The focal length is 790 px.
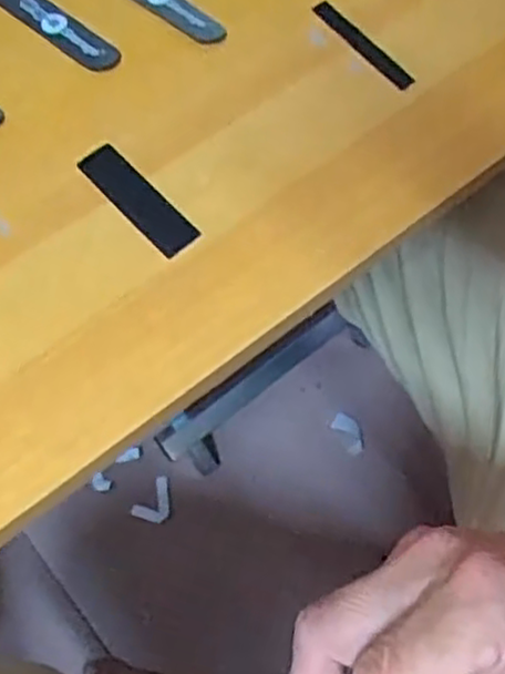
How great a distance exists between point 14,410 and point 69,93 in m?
0.16

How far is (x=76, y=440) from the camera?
315 millimetres

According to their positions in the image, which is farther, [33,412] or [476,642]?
[33,412]

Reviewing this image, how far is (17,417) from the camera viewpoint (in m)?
0.32

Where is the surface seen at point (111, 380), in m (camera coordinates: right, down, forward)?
(-0.057, 0.018, 0.325)

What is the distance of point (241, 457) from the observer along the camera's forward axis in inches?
31.98

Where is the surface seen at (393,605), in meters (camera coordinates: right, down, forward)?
(0.045, 0.085, 0.245)

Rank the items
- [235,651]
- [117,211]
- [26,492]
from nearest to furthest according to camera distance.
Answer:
[26,492]
[117,211]
[235,651]

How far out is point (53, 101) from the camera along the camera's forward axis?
38.8 cm

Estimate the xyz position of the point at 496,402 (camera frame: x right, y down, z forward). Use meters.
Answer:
(0.137, 0.037, 0.431)

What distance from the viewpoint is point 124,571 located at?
2.552 feet

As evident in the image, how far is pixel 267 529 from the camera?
2.638 feet

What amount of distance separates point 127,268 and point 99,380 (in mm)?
53

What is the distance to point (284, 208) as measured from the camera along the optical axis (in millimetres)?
365

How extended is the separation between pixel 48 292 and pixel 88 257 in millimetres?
23

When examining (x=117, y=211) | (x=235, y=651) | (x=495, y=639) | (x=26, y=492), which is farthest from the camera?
(x=235, y=651)

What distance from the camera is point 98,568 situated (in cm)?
77.2

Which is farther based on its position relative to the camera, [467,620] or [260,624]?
[260,624]

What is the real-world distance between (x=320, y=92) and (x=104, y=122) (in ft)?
0.35

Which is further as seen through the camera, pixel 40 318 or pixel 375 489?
pixel 375 489

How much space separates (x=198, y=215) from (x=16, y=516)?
0.15 metres

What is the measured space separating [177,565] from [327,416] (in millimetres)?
214

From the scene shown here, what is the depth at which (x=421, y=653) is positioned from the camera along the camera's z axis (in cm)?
22.5
